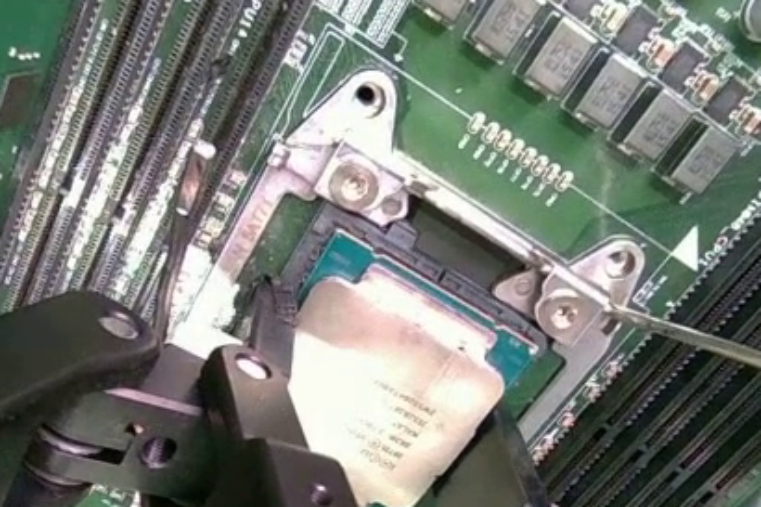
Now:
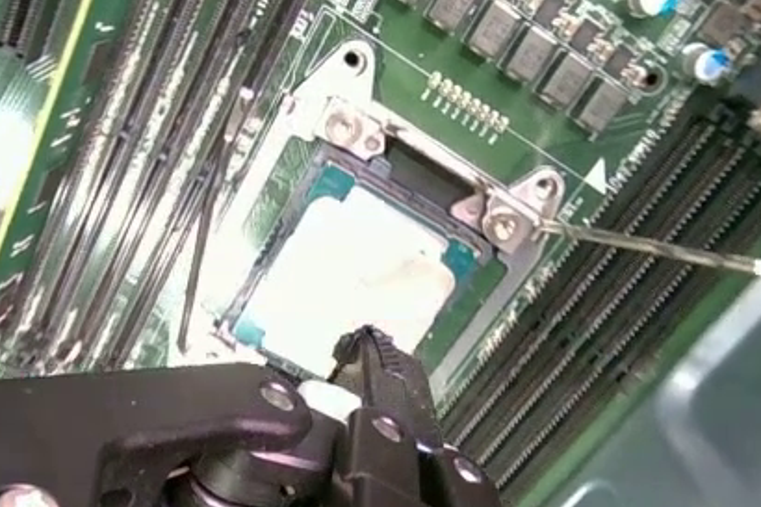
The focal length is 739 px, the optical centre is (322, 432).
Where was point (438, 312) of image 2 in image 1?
[482, 422]
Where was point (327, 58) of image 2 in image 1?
[333, 93]
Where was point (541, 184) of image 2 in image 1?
[613, 258]
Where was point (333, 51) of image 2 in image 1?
[341, 84]
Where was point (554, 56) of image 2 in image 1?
[639, 93]
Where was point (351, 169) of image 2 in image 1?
[365, 239]
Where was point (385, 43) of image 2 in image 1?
[410, 74]
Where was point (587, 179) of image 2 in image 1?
[675, 252]
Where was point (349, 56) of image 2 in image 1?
[363, 91]
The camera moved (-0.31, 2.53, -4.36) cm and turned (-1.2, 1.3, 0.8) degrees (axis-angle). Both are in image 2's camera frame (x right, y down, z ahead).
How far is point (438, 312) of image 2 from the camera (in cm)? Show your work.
Match in image 1: (482, 422)
Lens distortion: small
Without the rotation = (482, 422) rotated by (1.2, -1.3, -0.8) degrees = (464, 404)
Shift in y = 404 - 312 = 92 px
Pixels from centre = 404 - 432 = -28 px
Depth = (focal length * move down - pixels from centre * move ahead) / shift = (739 * 2.53 - (-28) * (-4.36)) / 92 = (1869.67 - 122.08) / 92 = 1747.59 / 92 = 19.0 cm
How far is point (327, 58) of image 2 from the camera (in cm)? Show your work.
Match in image 1: (333, 93)
Lens distortion: small
Without the rotation = (333, 93) rotated by (1.2, -1.3, -0.8) degrees = (311, 74)
Shift in x = 311 - 327 = -16 px
Pixels from centre = 311 - 322 = -11 px
Depth = (focal length * move right - pixels from centre * move ahead) / shift = (739 * (-0.31) - (-11) * (-4.36)) / (-16) = (-229.09 - 47.96) / (-16) = -277.05 / (-16) = 17.3 cm
